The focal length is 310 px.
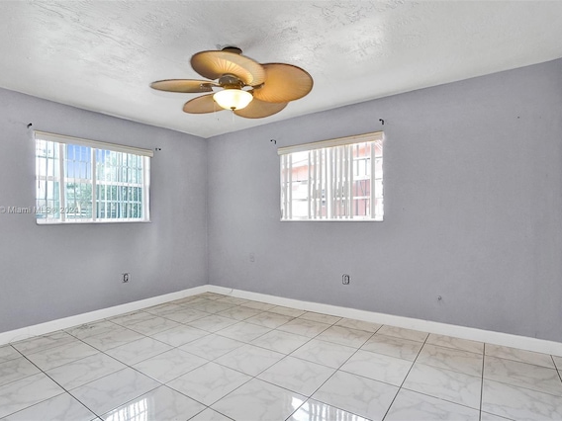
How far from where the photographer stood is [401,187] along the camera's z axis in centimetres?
338

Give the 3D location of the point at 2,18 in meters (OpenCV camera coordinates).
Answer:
(-1.77, -1.22, 1.92)

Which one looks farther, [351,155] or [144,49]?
[351,155]

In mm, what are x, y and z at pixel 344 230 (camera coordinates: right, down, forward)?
(748, 240, 3740)

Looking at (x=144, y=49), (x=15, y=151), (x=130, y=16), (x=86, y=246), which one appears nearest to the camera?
(x=130, y=16)

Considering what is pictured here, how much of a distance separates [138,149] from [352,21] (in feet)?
10.1

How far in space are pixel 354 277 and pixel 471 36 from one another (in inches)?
98.0

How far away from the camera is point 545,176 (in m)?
2.75

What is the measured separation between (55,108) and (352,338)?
3942 mm

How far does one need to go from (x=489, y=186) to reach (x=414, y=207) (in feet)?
2.18

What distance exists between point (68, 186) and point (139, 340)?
1.87 m

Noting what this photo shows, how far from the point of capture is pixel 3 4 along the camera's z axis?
70.6 inches

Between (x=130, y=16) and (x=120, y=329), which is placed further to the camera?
(x=120, y=329)

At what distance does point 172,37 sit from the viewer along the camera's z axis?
220 centimetres

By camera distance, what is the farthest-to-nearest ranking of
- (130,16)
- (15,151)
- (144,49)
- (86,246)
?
1. (86,246)
2. (15,151)
3. (144,49)
4. (130,16)

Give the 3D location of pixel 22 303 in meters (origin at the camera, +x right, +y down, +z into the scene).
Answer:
(-2.58, 0.93, 3.02)

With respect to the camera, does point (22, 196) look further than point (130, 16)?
Yes

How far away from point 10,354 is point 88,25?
2.81 metres

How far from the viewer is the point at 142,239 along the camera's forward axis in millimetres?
4136

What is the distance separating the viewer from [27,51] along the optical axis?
7.58 ft

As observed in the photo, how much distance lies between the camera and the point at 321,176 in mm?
3937

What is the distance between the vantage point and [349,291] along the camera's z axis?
12.1 ft

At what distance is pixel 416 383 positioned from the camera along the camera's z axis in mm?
2241
